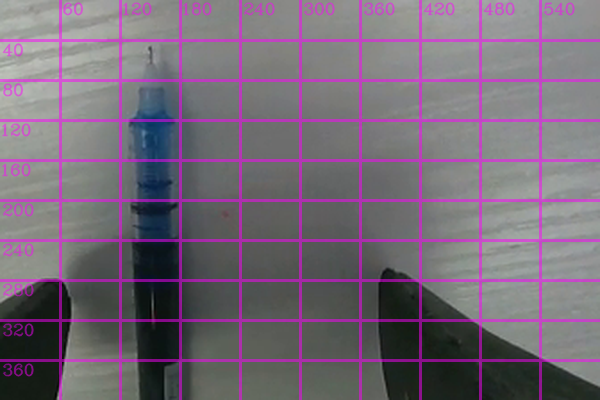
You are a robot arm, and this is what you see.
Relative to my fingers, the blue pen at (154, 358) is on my left.
